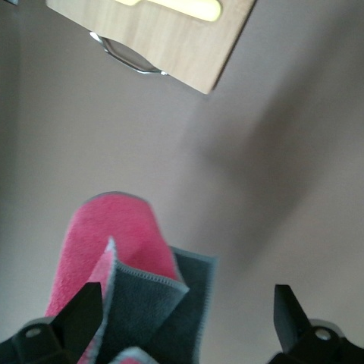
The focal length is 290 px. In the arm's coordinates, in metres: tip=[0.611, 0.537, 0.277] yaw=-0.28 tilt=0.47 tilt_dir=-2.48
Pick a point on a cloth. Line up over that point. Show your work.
Cloth: at (113, 228)
Where the gripper would land: (257, 134)
Gap right in the picture ≈ -0.063 m
Gap up in the picture ≈ 0.012 m, ignoring height (the point only appears below the landing spot because of the viewpoint)
Picture right, in the arm's axes = (cos(yaw), sin(yaw)) = (cos(-0.28), sin(-0.28)) = (0.961, -0.276)
Picture up, in the arm's axes = (-sin(yaw), cos(yaw)) = (0.276, 0.961)
Move = gap right × picture right + gap up × picture up = -0.063 × (0.961, -0.276) + 0.012 × (0.276, 0.961) = (-0.057, 0.029) m
Target = tip + move = (0.611, 0.537) + (-0.057, 0.029) = (0.554, 0.566) m
Distance to move = √((-0.057)² + 0.029²) = 0.064 m
Already lined up (within 0.02 m)? 0.064 ≥ 0.02, so no
